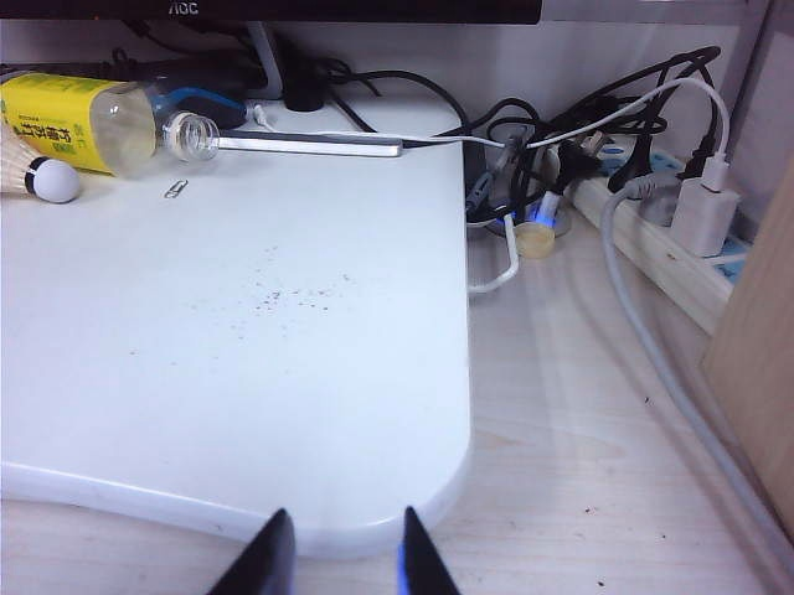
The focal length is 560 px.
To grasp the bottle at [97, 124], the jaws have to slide left.
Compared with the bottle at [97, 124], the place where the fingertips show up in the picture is lower.
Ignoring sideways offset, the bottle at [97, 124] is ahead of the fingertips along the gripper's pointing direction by 31 cm.
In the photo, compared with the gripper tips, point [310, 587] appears lower.
